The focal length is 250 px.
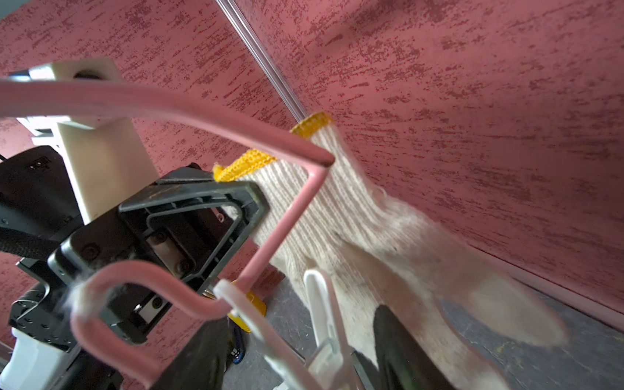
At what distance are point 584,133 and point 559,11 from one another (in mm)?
111

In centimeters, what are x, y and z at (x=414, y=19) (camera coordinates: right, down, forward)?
(11.8, -19.0, 28.3)

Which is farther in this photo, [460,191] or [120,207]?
[460,191]

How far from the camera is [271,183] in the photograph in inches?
4.34

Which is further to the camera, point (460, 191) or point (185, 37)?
point (185, 37)

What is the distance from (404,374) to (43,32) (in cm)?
90.1

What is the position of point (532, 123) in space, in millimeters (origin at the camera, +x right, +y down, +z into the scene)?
(232, -71, 269)

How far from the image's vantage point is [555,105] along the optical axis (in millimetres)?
242

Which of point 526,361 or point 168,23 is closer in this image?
point 526,361

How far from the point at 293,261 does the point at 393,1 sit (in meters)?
0.31

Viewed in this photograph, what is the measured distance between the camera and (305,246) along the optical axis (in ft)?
0.40

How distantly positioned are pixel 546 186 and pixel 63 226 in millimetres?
483

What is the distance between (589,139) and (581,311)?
0.28 m

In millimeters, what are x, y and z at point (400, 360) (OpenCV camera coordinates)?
(24, 43, 73)

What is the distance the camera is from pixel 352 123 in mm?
590

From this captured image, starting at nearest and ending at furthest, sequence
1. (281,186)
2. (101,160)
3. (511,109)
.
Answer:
(281,186) < (101,160) < (511,109)

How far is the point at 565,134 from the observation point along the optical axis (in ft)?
0.83

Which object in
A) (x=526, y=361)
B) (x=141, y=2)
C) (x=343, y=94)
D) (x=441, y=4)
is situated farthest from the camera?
(x=141, y=2)

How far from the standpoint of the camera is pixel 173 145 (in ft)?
2.26

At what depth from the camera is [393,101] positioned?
417 millimetres

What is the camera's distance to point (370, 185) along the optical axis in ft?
0.36

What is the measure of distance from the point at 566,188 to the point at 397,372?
34.7cm

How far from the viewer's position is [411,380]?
67 millimetres
